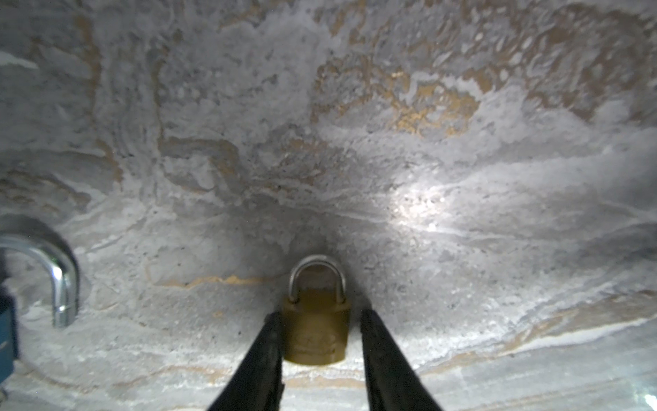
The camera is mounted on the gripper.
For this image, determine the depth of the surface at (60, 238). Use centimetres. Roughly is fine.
Somewhere near 9 cm.

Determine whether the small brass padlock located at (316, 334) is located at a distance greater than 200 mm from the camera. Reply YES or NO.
NO.

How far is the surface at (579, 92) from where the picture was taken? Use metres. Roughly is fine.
Roughly 0.07 m from the viewpoint.

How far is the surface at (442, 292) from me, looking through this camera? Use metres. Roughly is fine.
Maybe 0.09 m.

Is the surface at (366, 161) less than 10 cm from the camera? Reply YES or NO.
YES.

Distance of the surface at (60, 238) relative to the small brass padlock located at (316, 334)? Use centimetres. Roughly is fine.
Somewhere around 10 cm.

